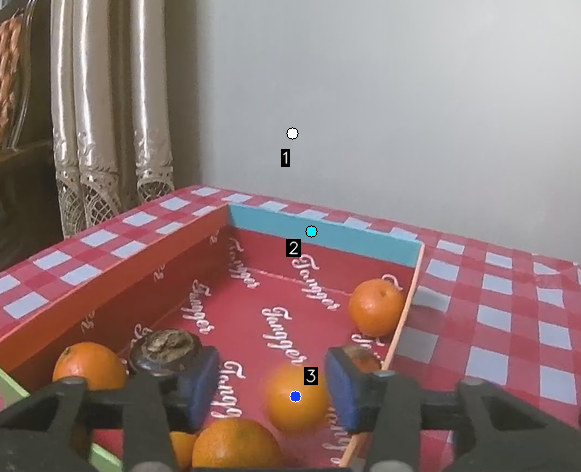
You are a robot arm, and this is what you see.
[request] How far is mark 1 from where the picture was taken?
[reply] ~0.564 metres.
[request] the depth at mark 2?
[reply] ~0.321 metres.
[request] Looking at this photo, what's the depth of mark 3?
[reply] ~0.180 metres.
